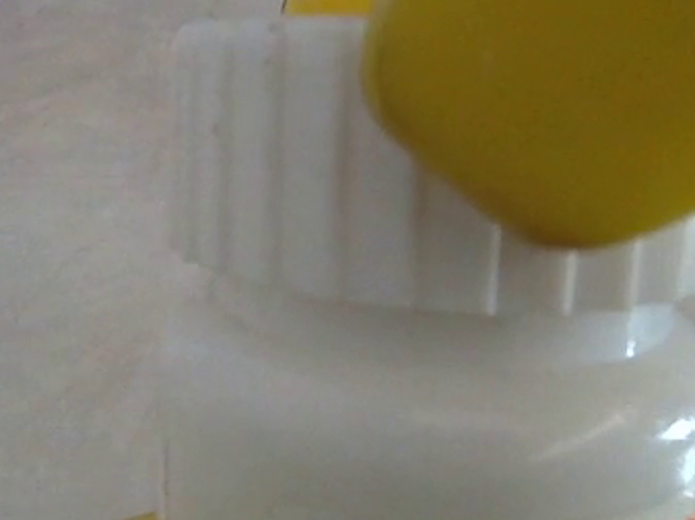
Query: Tell me the distance from the viewpoint to the ribbed white cap at (289, 190). Reply in plain English.
Result: Estimated at 0.048 m.
Query: Could you figure out which of pixel (130, 353) and pixel (328, 159) is farther away? Reply in plain English.
Result: Pixel (130, 353) is further away.
Query: How far back from the white bottle at (436, 500) is pixel (3, 263) along the optical axis? Reply in plain English.
Result: Approximately 0.331 m.
